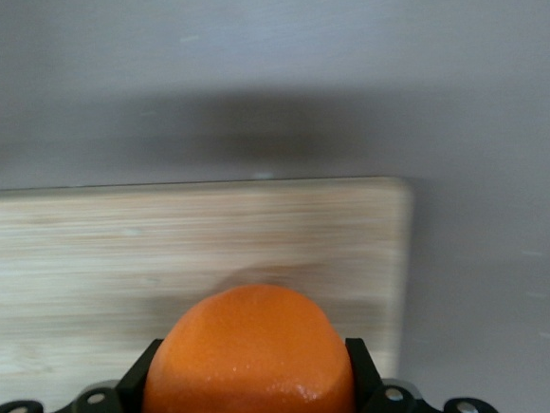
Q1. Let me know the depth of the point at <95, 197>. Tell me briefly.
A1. Estimated at 0.152m.

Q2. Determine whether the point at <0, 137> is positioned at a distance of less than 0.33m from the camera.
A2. yes

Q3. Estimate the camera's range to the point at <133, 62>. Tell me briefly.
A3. Roughly 0.146m.

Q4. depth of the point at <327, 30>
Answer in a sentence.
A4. Its depth is about 0.141m.

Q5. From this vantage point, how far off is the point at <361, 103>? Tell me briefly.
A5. Depth: 0.150m.

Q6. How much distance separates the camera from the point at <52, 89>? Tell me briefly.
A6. 0.150m.

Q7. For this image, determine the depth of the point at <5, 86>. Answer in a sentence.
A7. The point at <5, 86> sits about 0.150m away.

